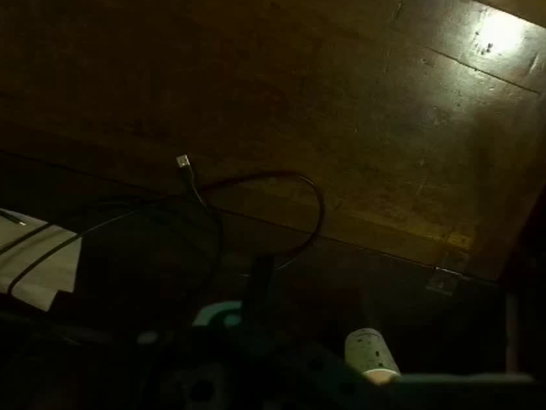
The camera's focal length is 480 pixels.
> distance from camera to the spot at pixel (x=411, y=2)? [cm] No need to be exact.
Depth: 53 centimeters.
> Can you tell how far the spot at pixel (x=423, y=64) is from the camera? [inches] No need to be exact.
22 inches, roughly.
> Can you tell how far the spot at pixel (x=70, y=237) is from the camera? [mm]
Depth: 636 millimeters.
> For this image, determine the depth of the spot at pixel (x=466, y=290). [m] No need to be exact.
It's roughly 0.66 meters from the lens.
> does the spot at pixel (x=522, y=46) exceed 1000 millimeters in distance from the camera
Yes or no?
No
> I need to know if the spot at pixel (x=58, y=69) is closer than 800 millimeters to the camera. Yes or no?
Yes
